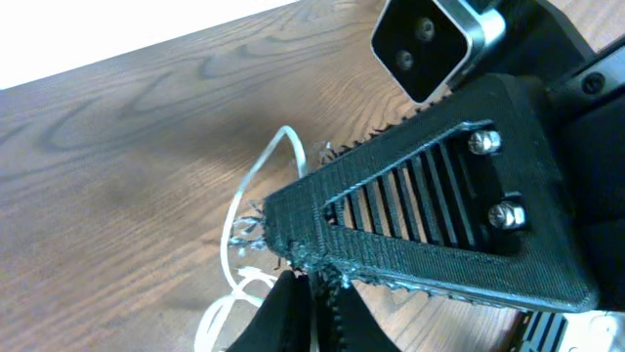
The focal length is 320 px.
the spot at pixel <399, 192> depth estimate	8.6 cm.
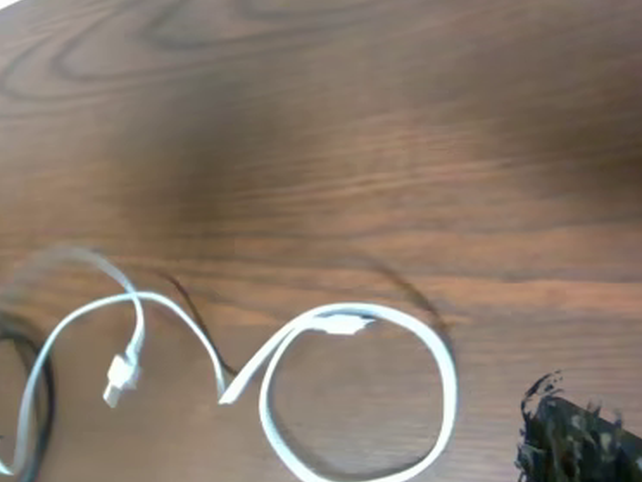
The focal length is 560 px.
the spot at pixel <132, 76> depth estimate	45.4 cm.
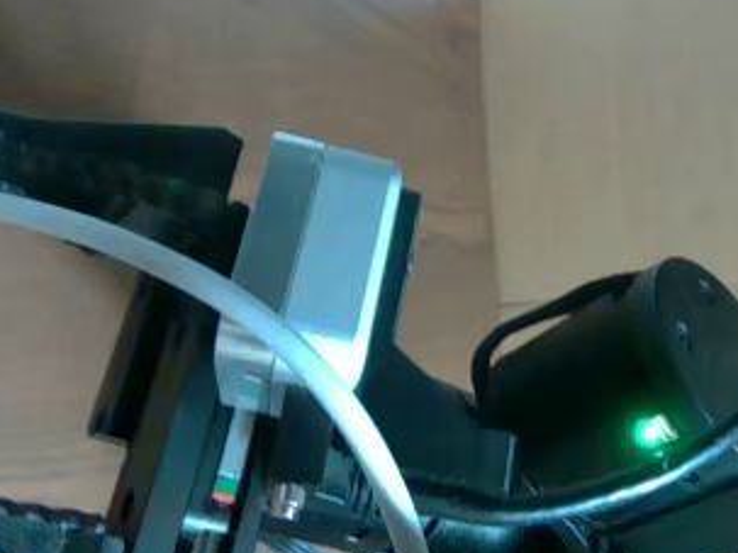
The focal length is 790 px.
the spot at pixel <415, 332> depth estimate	82.4 cm.
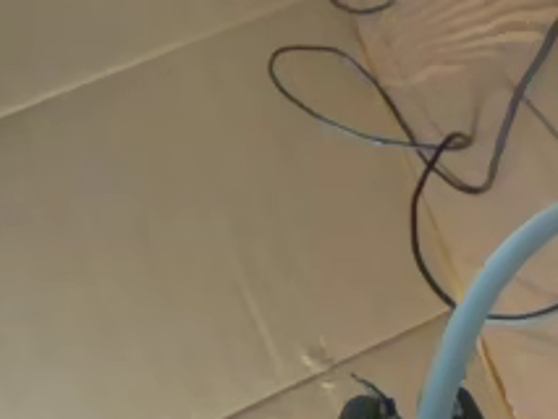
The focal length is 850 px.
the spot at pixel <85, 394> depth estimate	91.9 cm.
